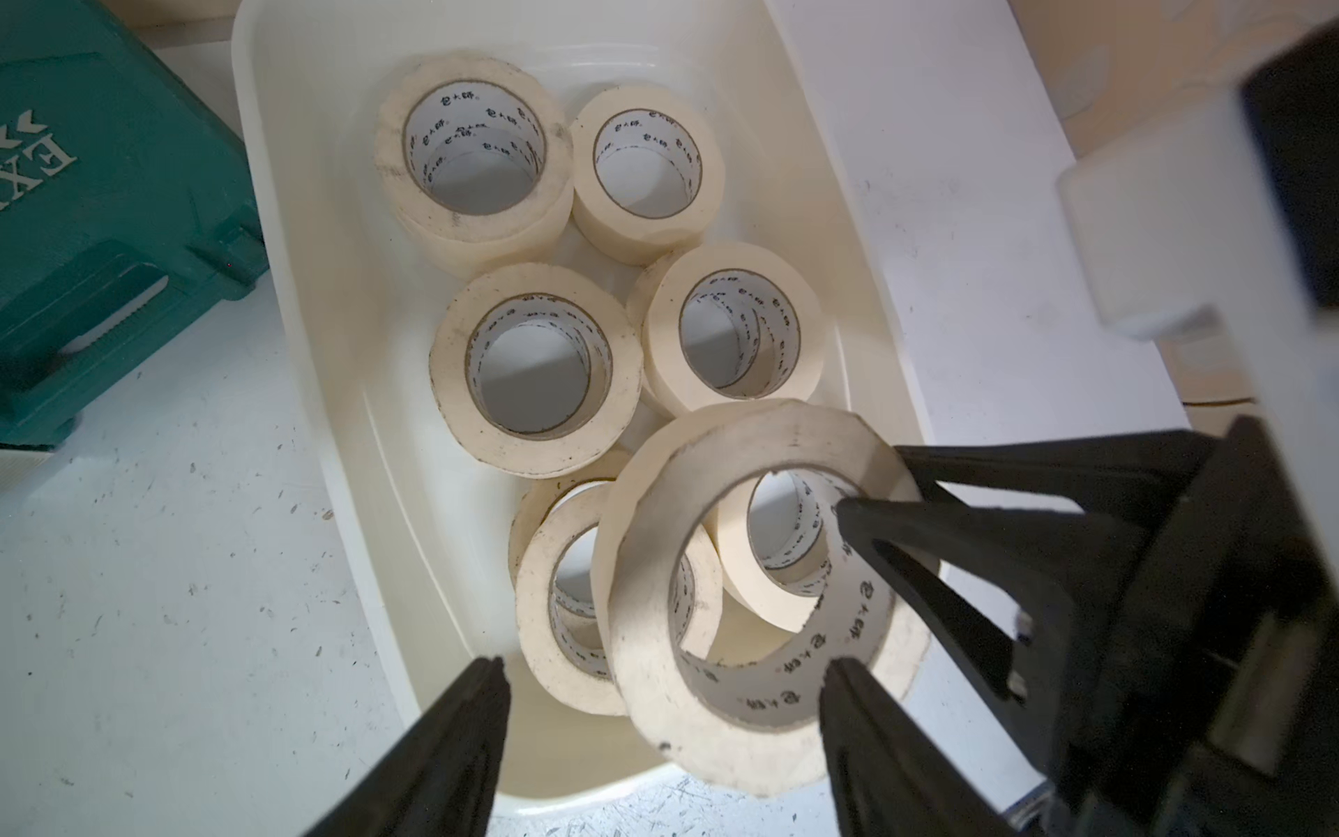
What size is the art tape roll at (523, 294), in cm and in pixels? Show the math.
Real size ~ 11.5 cm
Edge pixels: (438, 330), (635, 410)
Apparent size = sqrt((635 - 438)**2 + (410 - 330)**2) = 213 px
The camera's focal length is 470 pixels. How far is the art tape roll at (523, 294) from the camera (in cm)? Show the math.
Distance from the camera = focal length * real size / apparent size = 470 * 11.5 / 213 = 25.4 cm
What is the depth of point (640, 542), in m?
0.136
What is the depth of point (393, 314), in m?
0.321
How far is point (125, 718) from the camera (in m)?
0.263
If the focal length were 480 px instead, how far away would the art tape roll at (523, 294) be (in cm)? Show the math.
Distance from the camera = focal length * real size / apparent size = 480 * 11.5 / 213 = 25.9 cm
